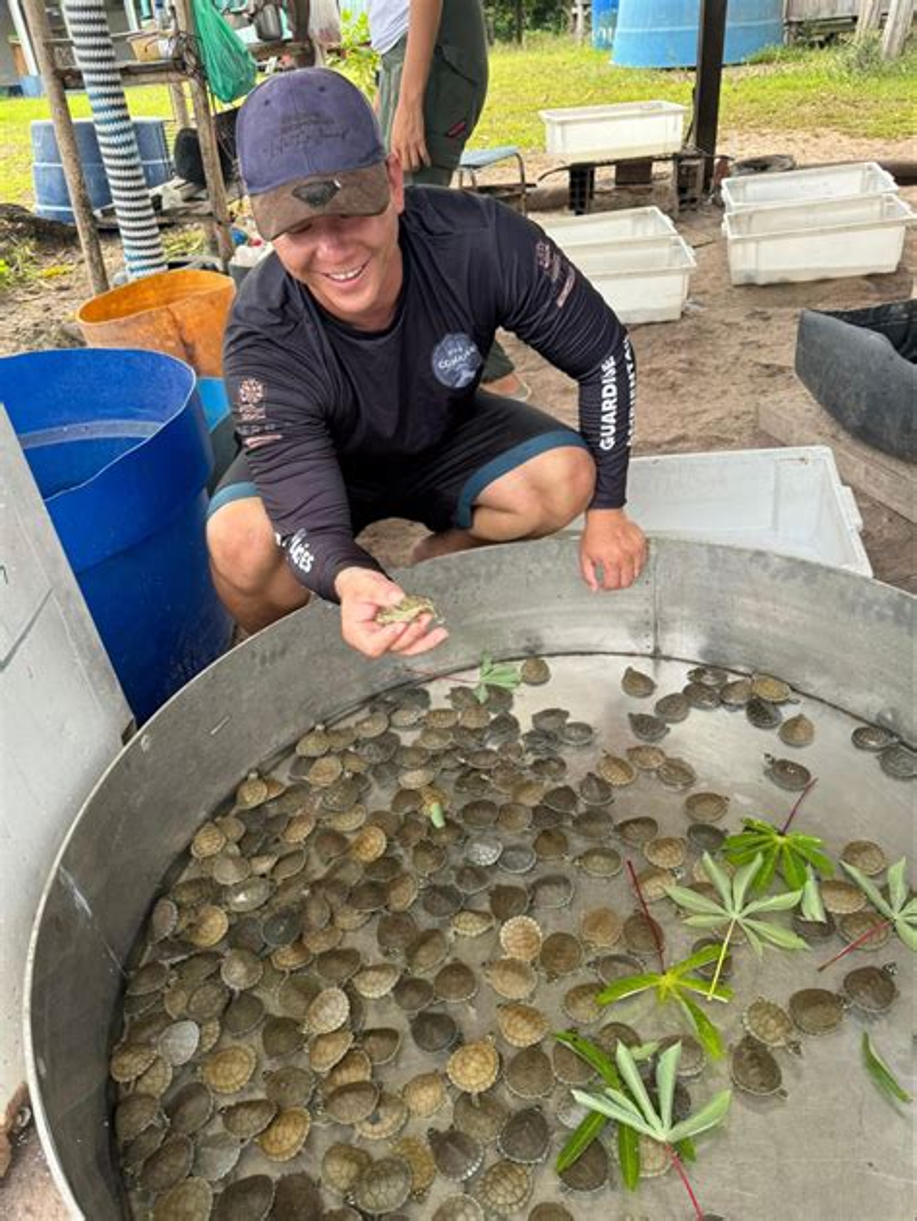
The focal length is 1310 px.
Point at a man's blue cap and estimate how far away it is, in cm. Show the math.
Pixel: (310, 151)
Opposite edges: (289, 72), (327, 215)
Apparent size = sqrt((327 - 289)**2 + (215 - 72)**2) = 148 px
Actual size ~ 18.3 cm
Depth = focal length * actual size / apparent size = 1310 * 18.3 / 148 = 162.0 cm
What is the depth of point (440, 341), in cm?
187.1
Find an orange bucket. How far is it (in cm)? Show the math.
Pixel: (165, 316)
Opposite edges: (78, 316), (227, 316)
Apparent size = 227 - 78 = 149 px
Actual size ~ 30.3 cm
Depth = focal length * actual size / apparent size = 1310 * 30.3 / 149 = 266.4 cm
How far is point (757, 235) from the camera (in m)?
3.45
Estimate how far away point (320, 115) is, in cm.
160.6
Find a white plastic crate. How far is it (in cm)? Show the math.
Pixel: (753, 504)
Opposite edges: (575, 523), (861, 519)
Apparent size = sqrt((861 - 575)**2 + (523 - 519)**2) = 286 px
Actual size ~ 51.5 cm
Depth = focal length * actual size / apparent size = 1310 * 51.5 / 286 = 235.9 cm
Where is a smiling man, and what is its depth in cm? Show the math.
Pixel: (399, 376)
Opposite edges: (312, 68), (440, 637)
Apparent size = sqrt((440 - 312)**2 + (637 - 68)**2) = 583 px
Actual size ~ 81.6 cm
Depth = focal length * actual size / apparent size = 1310 * 81.6 / 583 = 183.4 cm
